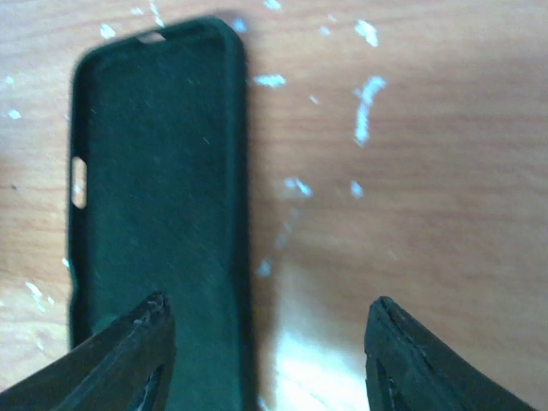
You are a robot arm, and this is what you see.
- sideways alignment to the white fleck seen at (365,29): Right 2.8 cm
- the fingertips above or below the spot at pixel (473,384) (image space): Above
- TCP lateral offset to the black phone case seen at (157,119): Left 4.4 cm
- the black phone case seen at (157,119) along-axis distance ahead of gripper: 6.5 cm
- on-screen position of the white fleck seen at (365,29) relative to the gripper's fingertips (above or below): Above
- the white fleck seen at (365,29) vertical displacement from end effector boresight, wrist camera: Up 6.3 cm
